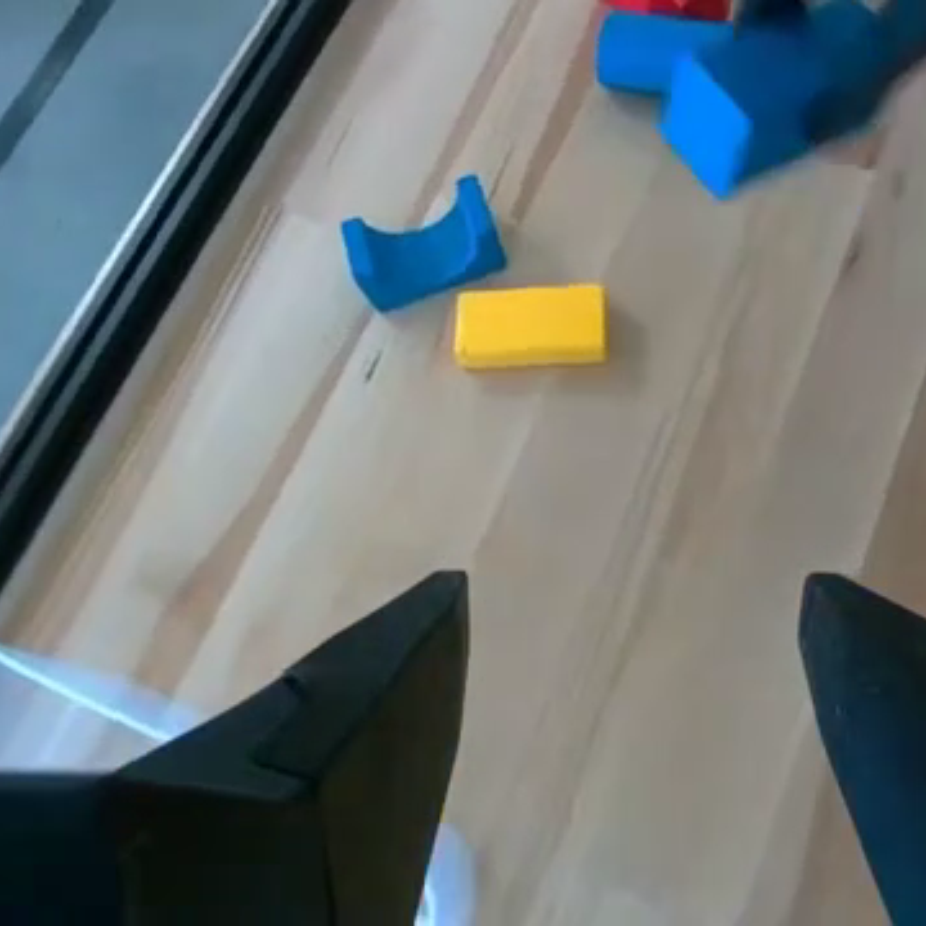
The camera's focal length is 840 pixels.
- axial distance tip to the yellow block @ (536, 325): 23.8 cm
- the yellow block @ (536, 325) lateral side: Left
